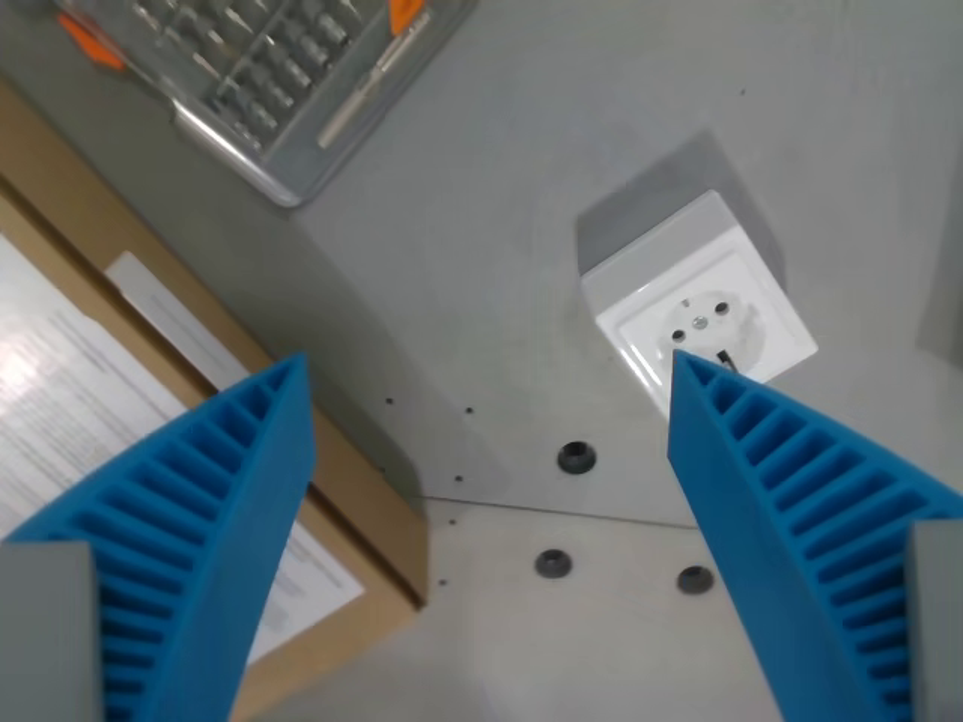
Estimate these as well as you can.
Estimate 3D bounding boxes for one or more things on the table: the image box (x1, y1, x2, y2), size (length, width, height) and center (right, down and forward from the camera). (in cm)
- white power socket: [582, 191, 817, 415]; [6.4, 6.1, 4.9]; [8.3, -2.1, 36.0] cm

